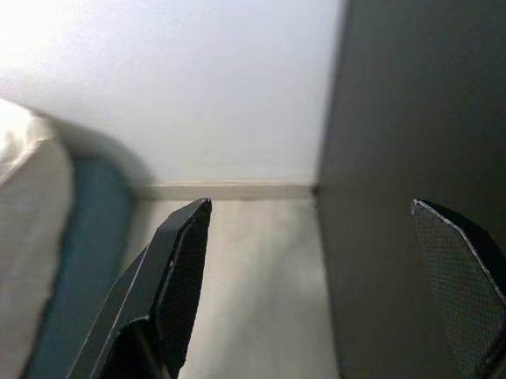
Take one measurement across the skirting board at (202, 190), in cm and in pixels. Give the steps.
Actual span ≈ 43.5 cm
Edges: (134, 191), (311, 189)
Span in the image = √((311 − 134)² + (191 − 189)²) = 177 px
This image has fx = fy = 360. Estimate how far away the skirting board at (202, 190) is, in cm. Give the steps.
Distance from the camera = focal length × actual span ÷ span in the image = 360 × 43.5 ÷ 177 = 88.5 cm
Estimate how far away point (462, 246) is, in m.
0.084
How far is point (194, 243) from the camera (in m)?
0.091
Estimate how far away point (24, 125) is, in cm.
54.6
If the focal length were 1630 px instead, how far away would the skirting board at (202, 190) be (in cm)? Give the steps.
Distance from the camera = focal length × actual span ÷ span in the image = 1630 × 43.5 ÷ 177 = 400.6 cm
